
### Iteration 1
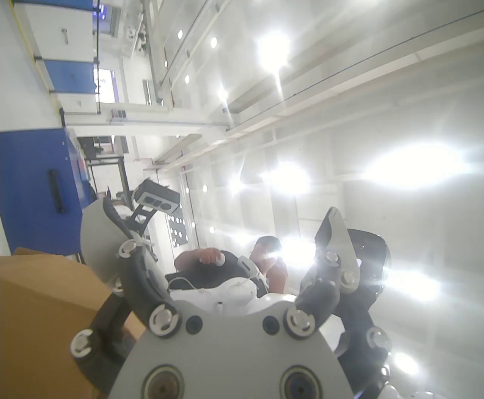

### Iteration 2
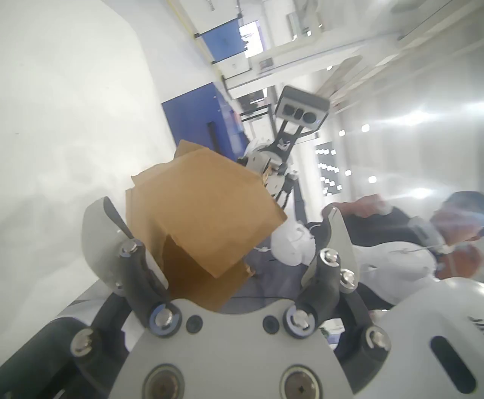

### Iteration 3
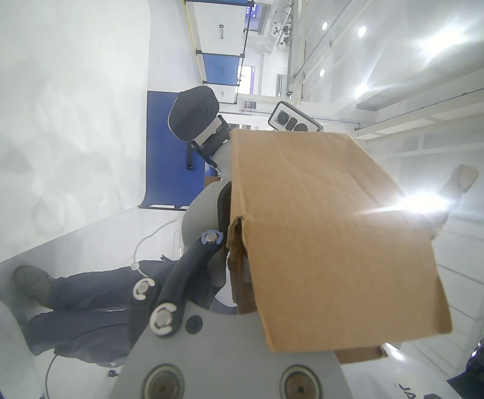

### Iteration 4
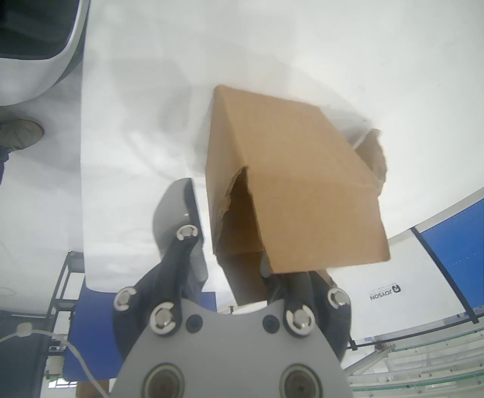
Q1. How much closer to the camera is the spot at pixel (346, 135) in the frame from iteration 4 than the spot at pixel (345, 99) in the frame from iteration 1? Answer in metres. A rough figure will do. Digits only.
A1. 3.5

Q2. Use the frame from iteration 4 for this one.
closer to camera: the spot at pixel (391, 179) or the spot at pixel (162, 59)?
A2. spot at pixel (162, 59)

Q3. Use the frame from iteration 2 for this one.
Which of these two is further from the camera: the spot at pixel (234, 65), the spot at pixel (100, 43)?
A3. spot at pixel (234, 65)

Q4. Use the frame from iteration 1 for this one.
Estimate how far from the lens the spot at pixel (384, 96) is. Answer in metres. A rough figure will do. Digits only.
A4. 3.2

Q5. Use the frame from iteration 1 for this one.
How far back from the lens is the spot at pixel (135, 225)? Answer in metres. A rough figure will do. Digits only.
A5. 0.3

